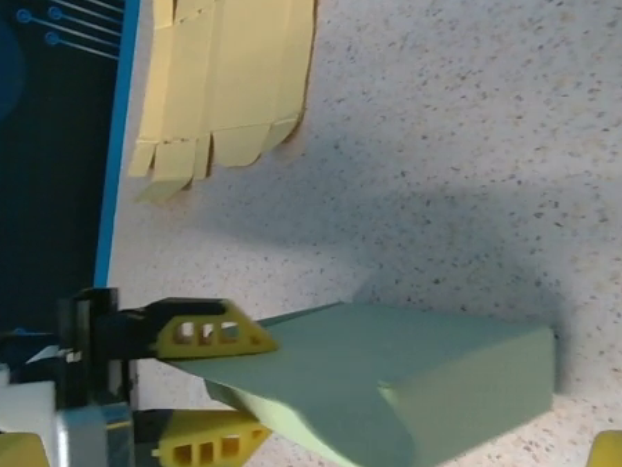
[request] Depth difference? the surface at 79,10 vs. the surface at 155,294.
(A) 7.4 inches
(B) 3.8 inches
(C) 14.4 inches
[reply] A
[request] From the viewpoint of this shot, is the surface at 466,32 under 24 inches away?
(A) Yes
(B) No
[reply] A
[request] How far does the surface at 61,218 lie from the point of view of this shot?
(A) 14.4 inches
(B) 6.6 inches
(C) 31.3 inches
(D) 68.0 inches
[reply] C
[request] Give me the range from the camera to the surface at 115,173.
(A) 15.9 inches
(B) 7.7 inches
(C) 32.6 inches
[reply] C
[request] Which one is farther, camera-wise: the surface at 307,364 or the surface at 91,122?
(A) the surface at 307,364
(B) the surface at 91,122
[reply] B
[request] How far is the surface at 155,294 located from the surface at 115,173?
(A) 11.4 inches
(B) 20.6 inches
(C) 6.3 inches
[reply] A
